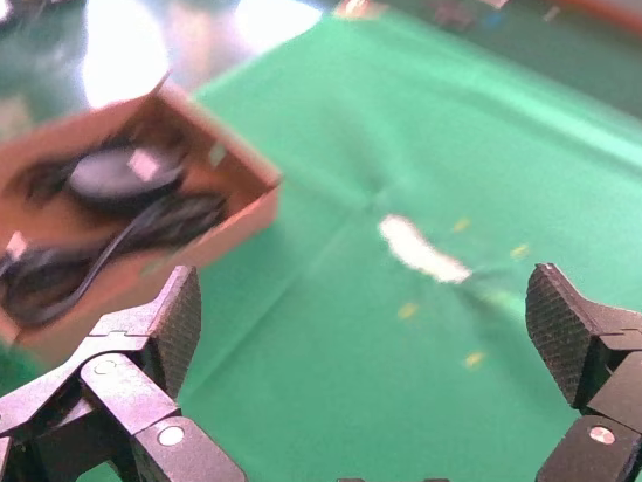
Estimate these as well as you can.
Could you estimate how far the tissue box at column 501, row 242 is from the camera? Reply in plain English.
This image doesn't seem to have a tissue box in it.
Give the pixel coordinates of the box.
column 248, row 160
